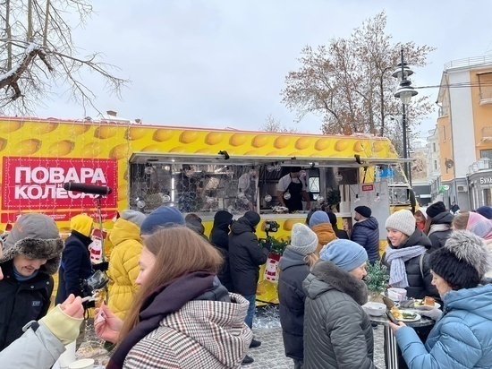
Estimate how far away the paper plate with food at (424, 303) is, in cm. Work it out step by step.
Edges: (414, 307), (440, 304)
Real span ≈ 20.9 cm
Span in pixels = √((440 - 414)² + (307 - 304)²) = 26 px
Focal length ≈ 380 px
Distance from the camera = focal length × real span / span in pixels = 380 × 20.9 / 26 = 305.5 cm
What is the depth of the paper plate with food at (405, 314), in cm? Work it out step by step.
Edges: (387, 314), (421, 317)
Real span ≈ 24.7 cm
Span in pixels = √((421 - 387)² + (317 - 314)²) = 34 px
Distance from the camera = focal length × real span / span in pixels = 380 × 24.7 / 34 = 276.1 cm
